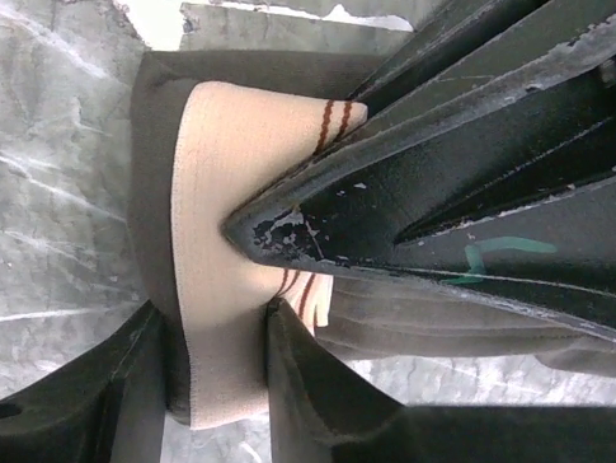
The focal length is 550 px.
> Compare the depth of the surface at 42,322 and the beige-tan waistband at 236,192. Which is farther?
The surface at 42,322
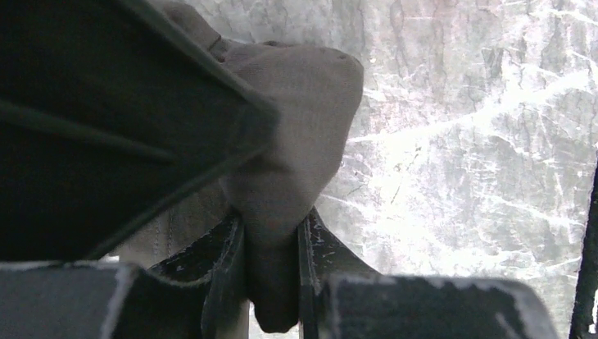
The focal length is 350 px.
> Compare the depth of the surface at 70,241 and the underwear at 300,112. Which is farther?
The underwear at 300,112
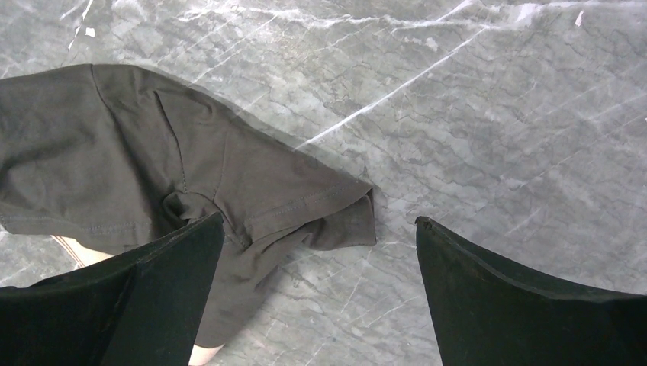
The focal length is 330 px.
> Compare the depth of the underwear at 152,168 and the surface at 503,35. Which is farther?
The underwear at 152,168
